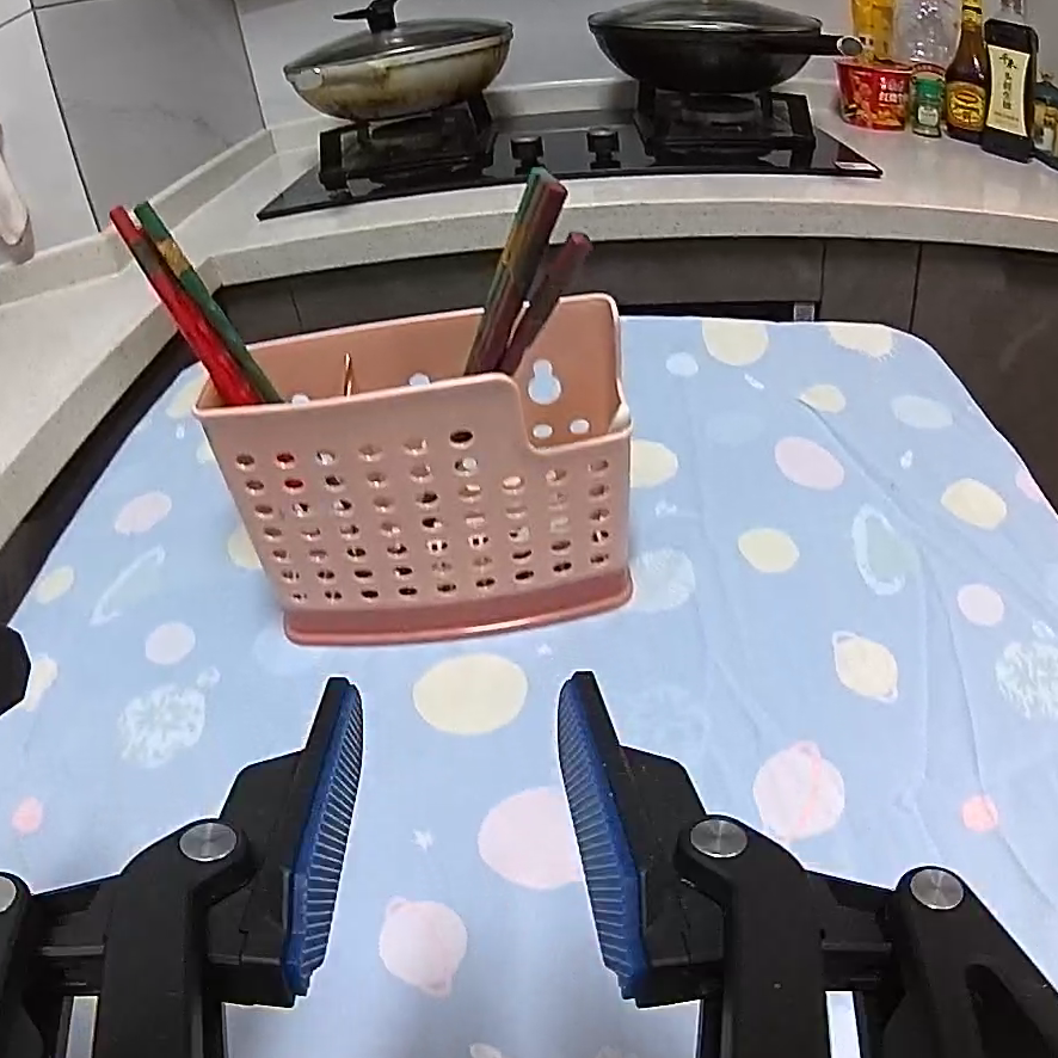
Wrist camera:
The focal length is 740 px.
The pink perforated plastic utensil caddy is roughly 18 cm across.
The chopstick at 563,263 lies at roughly 24 cm from the camera.
